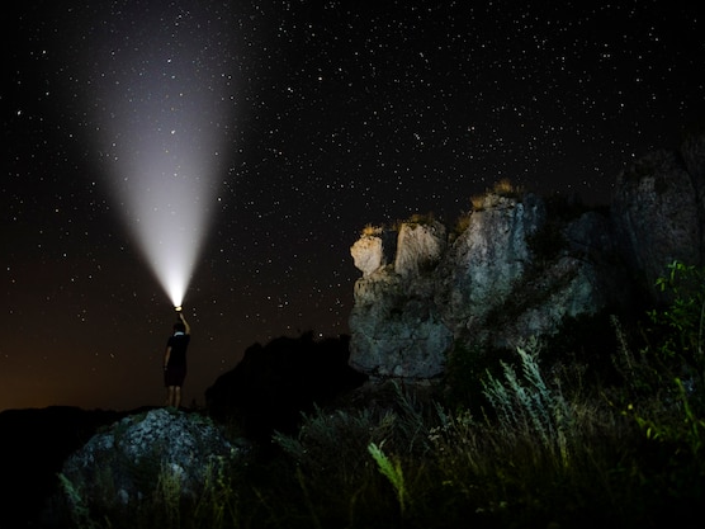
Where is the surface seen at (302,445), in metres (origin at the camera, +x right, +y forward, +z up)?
(-1.00, 9.15, -3.63)

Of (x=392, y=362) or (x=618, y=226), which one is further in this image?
(x=392, y=362)

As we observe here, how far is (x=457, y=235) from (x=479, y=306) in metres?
3.91

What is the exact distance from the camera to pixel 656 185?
15.6 meters

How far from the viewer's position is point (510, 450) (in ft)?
16.2

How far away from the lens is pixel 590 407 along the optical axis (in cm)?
514

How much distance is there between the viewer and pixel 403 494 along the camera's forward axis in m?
4.33

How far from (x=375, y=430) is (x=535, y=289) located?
1109 cm

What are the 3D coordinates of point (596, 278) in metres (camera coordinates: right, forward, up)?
(8.45, 16.00, -0.48)

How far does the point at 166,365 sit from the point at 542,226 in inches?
602

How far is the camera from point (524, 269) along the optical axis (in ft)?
58.9

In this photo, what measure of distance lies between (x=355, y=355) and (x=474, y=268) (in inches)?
287

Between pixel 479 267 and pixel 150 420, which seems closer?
pixel 150 420

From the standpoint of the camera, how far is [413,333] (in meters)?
20.8

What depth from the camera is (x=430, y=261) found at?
71.0 ft

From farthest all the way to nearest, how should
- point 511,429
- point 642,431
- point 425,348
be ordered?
1. point 425,348
2. point 511,429
3. point 642,431

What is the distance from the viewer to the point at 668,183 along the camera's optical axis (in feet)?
50.4

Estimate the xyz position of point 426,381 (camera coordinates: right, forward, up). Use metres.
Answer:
(3.24, 20.03, -5.09)

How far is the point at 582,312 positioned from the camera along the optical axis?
15580 millimetres

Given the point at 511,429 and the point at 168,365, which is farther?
the point at 168,365

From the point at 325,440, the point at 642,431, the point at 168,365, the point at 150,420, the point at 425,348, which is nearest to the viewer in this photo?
the point at 642,431

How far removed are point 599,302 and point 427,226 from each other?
28.0 feet

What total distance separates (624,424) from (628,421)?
540 mm
